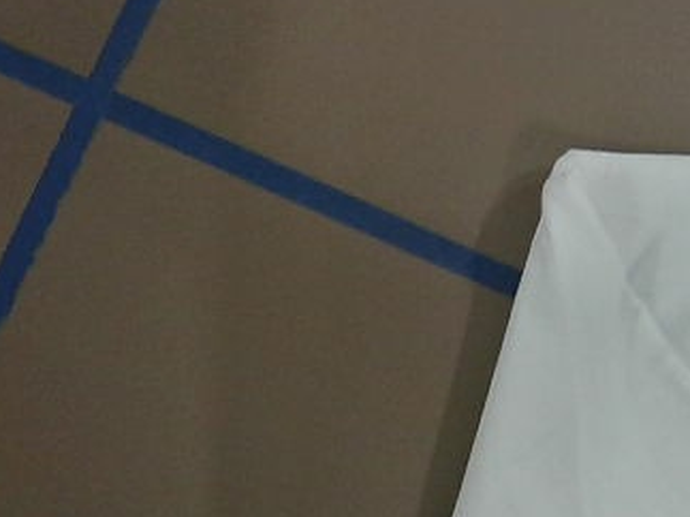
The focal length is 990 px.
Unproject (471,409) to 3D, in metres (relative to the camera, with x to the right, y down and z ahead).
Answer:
(0.043, 0.052, 0.338)

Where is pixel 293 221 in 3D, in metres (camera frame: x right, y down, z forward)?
(-0.017, -0.013, 0.342)

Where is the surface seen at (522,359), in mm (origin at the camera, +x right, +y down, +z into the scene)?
(61, 35, 340)

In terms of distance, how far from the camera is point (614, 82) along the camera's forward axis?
35.2 cm

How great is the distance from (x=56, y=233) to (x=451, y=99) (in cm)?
14.0

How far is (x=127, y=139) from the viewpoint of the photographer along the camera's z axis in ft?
1.12

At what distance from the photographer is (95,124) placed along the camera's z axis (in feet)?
1.12

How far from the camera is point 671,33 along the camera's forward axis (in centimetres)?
35.5

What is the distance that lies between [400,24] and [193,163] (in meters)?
0.09

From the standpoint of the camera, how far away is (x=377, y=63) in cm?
34.9

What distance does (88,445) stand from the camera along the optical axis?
1.090 feet

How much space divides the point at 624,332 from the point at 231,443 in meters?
0.14

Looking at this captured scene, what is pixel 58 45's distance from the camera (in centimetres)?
34.5

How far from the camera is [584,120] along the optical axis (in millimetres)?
350

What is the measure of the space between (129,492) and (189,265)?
76 mm

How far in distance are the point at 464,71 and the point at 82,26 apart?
12.9cm

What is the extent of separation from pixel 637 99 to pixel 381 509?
0.17m

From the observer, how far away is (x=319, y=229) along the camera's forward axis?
1.123 ft
